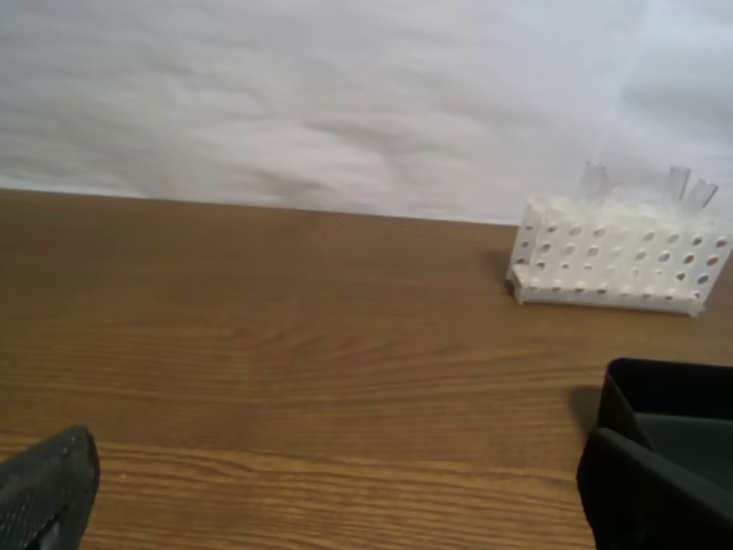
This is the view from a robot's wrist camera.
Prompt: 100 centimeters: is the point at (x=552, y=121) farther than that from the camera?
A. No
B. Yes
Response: A

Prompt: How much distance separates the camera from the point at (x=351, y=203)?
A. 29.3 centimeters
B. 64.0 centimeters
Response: B

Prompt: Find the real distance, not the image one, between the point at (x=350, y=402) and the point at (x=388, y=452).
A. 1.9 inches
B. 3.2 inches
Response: A

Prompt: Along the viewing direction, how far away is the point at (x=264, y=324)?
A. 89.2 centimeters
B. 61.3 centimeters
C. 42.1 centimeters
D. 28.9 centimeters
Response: C

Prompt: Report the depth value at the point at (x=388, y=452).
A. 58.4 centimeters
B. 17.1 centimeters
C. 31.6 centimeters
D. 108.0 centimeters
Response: C

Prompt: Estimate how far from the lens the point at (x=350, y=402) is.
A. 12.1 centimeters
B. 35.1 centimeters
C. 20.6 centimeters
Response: B

